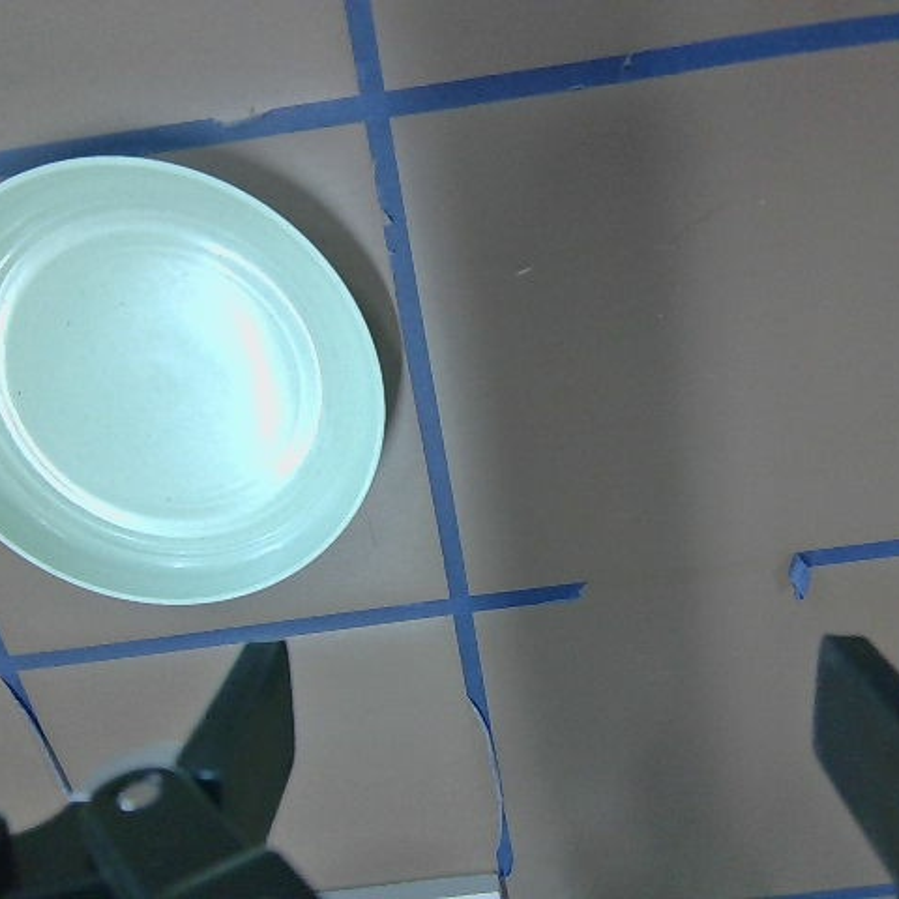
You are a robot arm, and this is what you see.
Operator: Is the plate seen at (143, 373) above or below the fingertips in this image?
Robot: above
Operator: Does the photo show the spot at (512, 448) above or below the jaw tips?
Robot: above
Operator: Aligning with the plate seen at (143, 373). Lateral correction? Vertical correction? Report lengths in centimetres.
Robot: left 16.6 cm, up 2.4 cm
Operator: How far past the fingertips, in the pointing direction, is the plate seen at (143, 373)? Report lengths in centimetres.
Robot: 22.6 cm
